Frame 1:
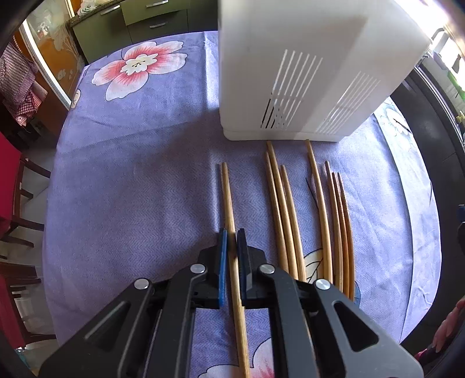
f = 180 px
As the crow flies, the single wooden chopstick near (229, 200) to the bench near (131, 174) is 90 mm.
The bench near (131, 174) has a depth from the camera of 140 mm.
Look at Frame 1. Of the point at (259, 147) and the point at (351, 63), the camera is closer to the point at (351, 63).
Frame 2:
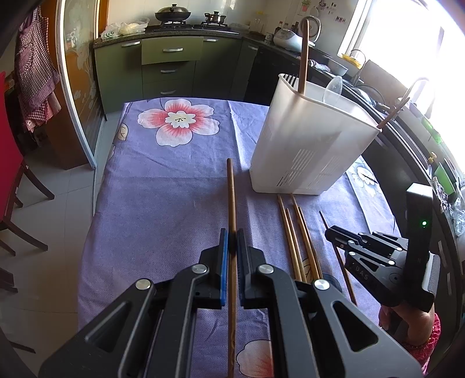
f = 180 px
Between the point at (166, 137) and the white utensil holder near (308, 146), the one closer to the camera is the white utensil holder near (308, 146).
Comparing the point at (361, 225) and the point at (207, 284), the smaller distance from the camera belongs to the point at (207, 284).
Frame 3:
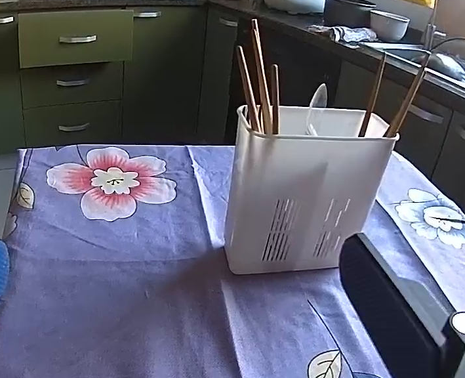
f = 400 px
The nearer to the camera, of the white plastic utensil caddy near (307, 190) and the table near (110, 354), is the table.
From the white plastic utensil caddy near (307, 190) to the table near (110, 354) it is 213 mm.
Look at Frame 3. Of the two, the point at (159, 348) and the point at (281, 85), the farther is the point at (281, 85).
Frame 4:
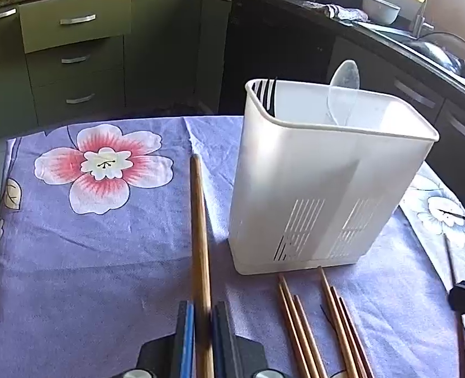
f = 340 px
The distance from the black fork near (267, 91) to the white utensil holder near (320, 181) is 72 mm.
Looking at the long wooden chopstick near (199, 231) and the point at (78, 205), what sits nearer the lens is the long wooden chopstick near (199, 231).
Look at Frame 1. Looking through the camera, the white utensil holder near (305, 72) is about 80 mm away.
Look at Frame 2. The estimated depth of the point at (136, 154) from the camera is 255 mm.
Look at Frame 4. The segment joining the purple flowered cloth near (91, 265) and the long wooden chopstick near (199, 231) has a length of 177 mm.
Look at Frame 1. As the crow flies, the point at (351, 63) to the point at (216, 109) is 131 mm.
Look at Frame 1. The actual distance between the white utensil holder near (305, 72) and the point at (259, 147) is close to 82 mm.
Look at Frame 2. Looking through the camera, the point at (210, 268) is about 81 mm away.
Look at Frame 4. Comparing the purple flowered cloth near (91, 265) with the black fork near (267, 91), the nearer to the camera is the black fork.
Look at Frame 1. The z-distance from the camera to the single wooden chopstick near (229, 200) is 135 mm.
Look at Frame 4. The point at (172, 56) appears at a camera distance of 1649 mm.
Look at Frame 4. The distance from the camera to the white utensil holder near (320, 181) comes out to 227 mm.
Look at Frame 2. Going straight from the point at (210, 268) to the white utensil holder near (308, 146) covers 162 mm.
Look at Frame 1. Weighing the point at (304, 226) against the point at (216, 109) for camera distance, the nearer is the point at (304, 226).
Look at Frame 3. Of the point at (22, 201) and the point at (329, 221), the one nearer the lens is the point at (329, 221).
